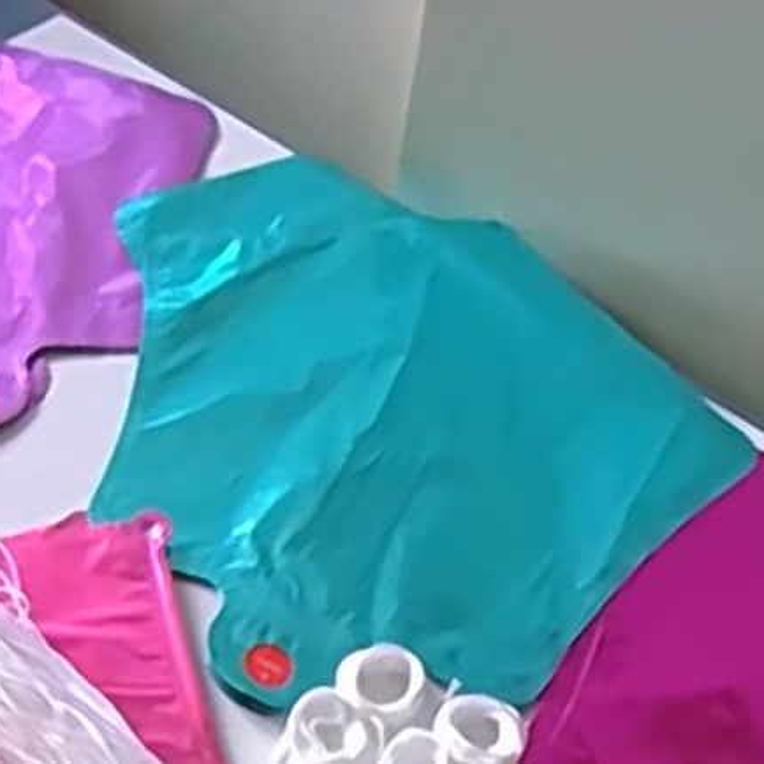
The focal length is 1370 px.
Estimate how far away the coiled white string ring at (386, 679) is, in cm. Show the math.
Endpoints: (335, 679), (426, 679)
Actual span ~ 2.8 cm
Apparent span = 426 - 335 = 91 px
Distance = focal length * actual span / apparent span = 1370 * 2.8 / 91 = 42.2 cm
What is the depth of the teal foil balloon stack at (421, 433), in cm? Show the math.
Endpoints: (111, 454), (755, 449)
Actual span ~ 24.6 cm
Apparent span = sqrt((755 - 111)**2 + (454 - 449)**2) = 644 px
Distance = focal length * actual span / apparent span = 1370 * 24.6 / 644 = 52.3 cm
